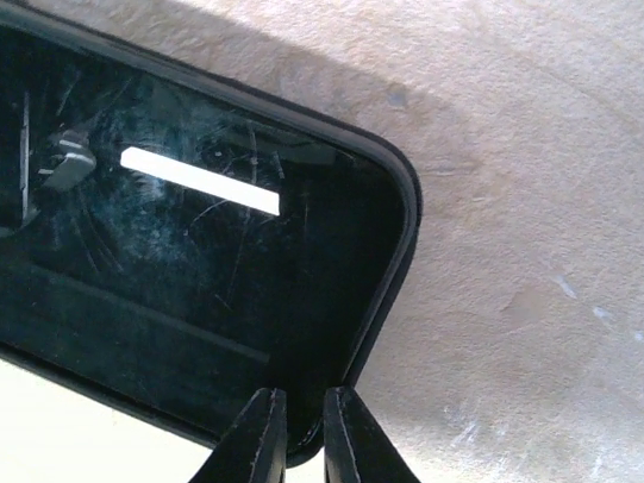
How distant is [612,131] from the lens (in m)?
0.086

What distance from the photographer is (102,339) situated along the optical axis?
0.327 ft

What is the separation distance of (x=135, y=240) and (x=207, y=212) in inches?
0.66

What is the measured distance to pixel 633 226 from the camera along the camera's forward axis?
0.089 meters

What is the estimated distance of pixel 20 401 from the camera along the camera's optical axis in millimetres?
120

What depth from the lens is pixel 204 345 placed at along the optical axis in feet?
0.321

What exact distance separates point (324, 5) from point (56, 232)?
0.231 feet

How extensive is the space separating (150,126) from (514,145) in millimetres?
69

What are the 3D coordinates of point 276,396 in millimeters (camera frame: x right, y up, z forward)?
(-9, -31, 93)

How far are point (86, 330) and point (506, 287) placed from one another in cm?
9.0

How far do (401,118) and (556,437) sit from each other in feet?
0.246

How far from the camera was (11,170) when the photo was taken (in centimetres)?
9.2

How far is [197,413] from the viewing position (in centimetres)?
10.2

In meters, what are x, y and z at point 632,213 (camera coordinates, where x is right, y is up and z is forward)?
(0.058, 0.005, 0.088)

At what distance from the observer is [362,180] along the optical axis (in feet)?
0.290

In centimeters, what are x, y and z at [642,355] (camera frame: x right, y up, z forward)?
(6.3, -2.3, 9.4)

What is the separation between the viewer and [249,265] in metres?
0.093

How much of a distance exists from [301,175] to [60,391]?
0.287 ft
